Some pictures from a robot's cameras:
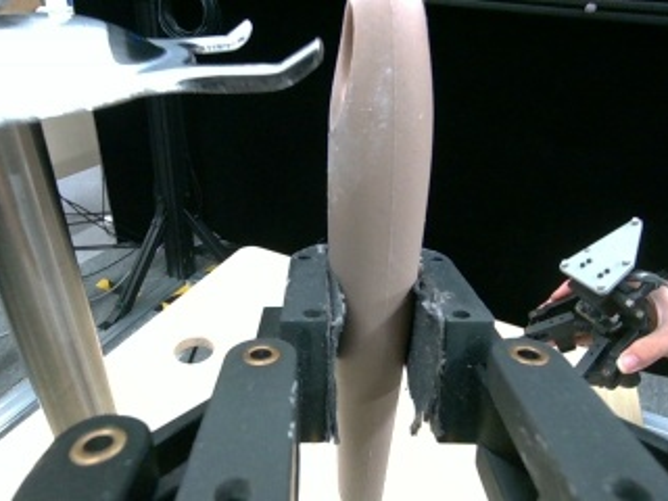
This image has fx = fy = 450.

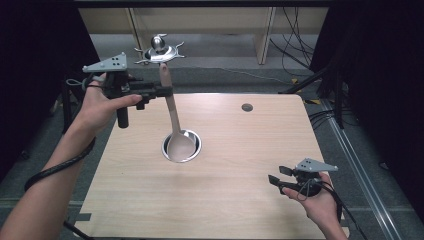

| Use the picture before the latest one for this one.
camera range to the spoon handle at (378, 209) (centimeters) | 8.3 |
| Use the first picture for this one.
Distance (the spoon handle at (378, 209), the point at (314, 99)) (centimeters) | 124.3 |
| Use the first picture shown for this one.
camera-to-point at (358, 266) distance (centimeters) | 8.8 |
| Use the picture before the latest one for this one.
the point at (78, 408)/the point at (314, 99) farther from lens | point at (314, 99) |
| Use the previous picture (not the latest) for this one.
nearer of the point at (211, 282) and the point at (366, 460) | point at (366, 460) |
